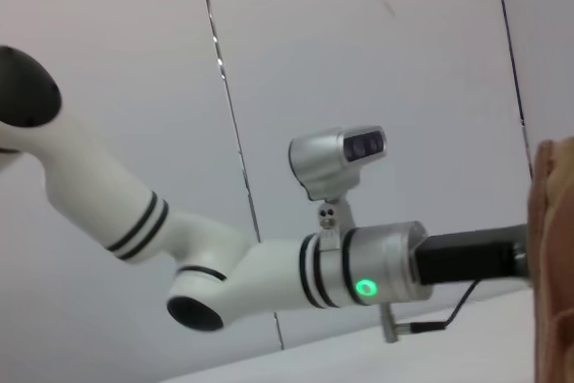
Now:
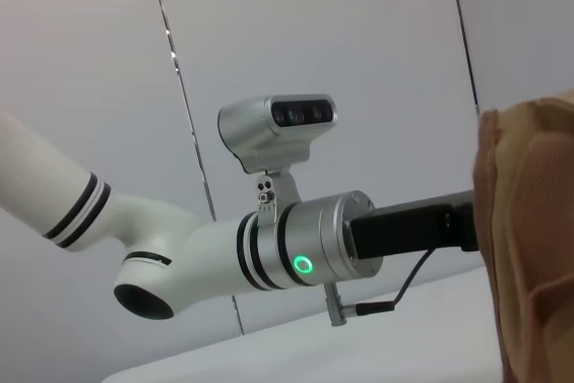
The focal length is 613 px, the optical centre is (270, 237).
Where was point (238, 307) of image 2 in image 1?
[279, 322]
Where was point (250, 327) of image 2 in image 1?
[291, 341]
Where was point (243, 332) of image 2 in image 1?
[284, 346]
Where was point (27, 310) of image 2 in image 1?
[79, 318]
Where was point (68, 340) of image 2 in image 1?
[116, 348]
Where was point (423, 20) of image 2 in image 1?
[470, 42]
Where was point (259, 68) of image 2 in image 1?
[306, 88]
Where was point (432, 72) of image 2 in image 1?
[478, 93]
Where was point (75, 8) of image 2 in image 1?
[132, 30]
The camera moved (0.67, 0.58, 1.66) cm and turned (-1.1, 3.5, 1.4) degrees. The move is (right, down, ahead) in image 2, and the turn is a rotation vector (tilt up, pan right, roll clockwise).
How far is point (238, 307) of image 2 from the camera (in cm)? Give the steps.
Match in image 1: (279, 322)
Lens distortion: small
With the camera's turn undone = (279, 322) rotated by (1.1, -3.5, -1.4) degrees = (243, 310)
Disparity in x = 243 - 238 = 5 px, too small to triangulate
Depth by eye ≈ 83.1 cm
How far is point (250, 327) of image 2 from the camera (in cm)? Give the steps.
Match in image 1: (291, 341)
Lens distortion: small
With the camera's turn undone = (291, 341) rotated by (1.1, -3.5, -1.4) degrees = (256, 329)
Disparity in x = 256 - 250 = 6 px, too small to triangulate
Depth by eye ≈ 83.6 cm
